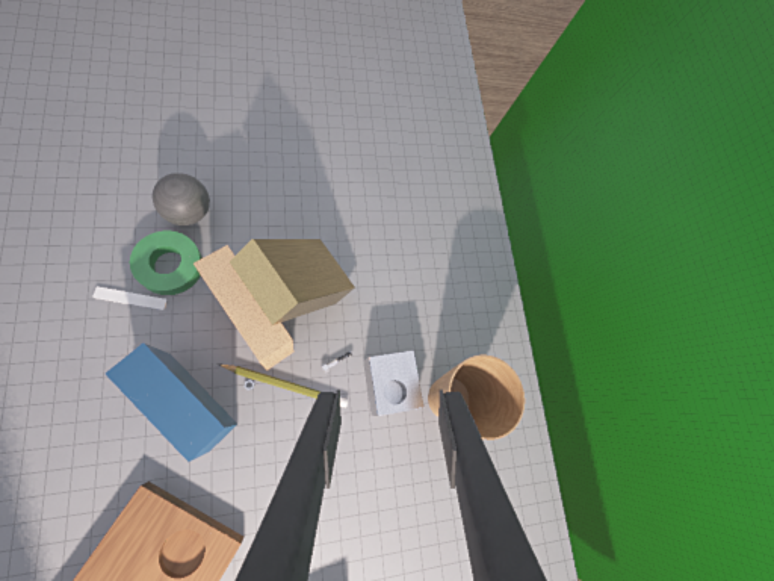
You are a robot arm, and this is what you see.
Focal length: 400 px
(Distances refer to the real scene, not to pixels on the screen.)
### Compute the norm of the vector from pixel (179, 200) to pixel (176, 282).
0.09 m

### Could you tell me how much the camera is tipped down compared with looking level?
70°

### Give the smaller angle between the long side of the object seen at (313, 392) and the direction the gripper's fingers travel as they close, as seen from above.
16°

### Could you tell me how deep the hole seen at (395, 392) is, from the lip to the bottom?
0.02 m

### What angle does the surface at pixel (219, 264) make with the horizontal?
0°

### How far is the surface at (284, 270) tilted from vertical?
40°

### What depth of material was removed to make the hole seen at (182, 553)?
0.01 m

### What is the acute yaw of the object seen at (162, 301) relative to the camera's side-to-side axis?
8°

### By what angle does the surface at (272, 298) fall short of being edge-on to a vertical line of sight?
51°

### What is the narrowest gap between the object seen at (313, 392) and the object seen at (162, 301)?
0.08 m

